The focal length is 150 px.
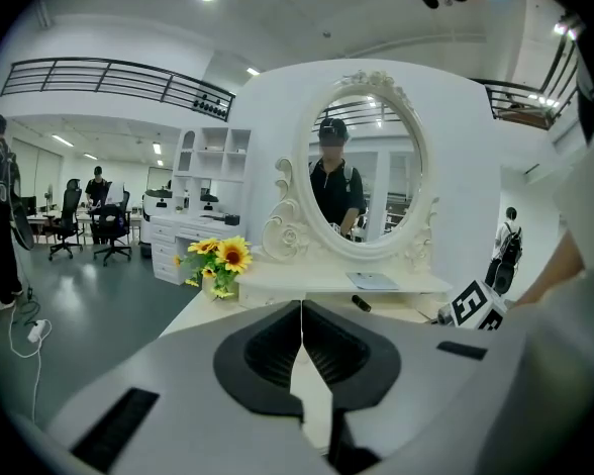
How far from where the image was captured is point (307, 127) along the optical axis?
1.292 ft

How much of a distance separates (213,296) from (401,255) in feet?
2.050

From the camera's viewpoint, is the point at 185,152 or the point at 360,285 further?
the point at 185,152

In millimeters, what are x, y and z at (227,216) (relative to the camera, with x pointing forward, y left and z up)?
(1619, 778, 227)

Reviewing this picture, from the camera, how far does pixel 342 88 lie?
36.7 centimetres

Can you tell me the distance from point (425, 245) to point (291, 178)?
57.4 cm

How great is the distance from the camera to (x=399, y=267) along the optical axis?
512mm

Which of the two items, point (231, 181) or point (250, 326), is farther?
point (231, 181)

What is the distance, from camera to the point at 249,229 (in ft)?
6.661

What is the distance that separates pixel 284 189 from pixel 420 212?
0.509m

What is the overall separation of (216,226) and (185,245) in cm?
53.8

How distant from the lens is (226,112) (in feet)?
9.441

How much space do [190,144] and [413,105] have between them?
2.276 meters

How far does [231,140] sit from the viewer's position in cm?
158.6

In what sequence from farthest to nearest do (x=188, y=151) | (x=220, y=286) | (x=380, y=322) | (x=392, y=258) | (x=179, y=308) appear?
(x=188, y=151)
(x=179, y=308)
(x=392, y=258)
(x=220, y=286)
(x=380, y=322)

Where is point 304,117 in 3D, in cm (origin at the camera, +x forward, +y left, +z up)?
(38.6, -2.2, 36.3)

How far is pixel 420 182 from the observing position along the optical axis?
0.476 m

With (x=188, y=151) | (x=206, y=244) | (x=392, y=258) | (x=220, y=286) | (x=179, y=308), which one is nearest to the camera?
(x=220, y=286)

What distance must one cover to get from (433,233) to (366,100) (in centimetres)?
60.0

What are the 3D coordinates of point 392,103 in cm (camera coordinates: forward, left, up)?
(40.8, -37.4, 51.8)

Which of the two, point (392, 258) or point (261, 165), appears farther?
point (261, 165)

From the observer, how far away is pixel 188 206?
1.735 metres

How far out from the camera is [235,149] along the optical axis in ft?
5.512
